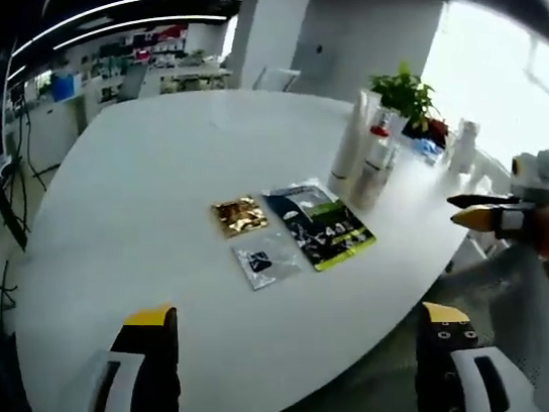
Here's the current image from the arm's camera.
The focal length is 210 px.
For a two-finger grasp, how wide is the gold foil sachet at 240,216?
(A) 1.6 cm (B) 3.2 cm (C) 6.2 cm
C

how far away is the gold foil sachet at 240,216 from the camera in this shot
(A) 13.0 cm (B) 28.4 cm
B

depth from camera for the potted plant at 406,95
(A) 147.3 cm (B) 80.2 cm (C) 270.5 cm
B

